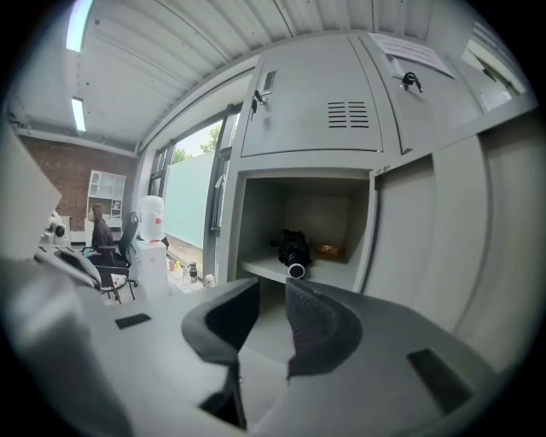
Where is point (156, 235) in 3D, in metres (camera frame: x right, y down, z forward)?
(-1.206, 0.204, 1.076)

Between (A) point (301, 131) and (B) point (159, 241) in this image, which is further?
(B) point (159, 241)

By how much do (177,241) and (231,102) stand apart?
2216 mm

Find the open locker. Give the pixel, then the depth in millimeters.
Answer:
(256,213), 394 millimeters

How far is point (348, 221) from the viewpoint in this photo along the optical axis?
1.528ft

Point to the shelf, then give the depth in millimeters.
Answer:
[337, 276], 271 millimeters

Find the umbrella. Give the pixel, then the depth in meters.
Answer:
(294, 250), 0.314 meters

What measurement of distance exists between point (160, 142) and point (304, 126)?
344.9cm

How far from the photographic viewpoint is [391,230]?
0.400ft

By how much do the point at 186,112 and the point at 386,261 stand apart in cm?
235.4

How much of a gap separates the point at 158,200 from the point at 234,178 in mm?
1387

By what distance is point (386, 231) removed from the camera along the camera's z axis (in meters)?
0.131

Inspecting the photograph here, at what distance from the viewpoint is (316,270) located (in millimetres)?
300

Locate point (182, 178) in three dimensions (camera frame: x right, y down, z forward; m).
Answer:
(-1.393, -0.573, 1.727)

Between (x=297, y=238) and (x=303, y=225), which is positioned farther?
(x=303, y=225)

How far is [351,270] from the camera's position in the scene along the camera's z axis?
28.9 cm

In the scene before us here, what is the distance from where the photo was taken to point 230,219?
10.24 inches

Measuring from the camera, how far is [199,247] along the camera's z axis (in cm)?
145.2

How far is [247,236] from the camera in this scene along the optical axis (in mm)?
367
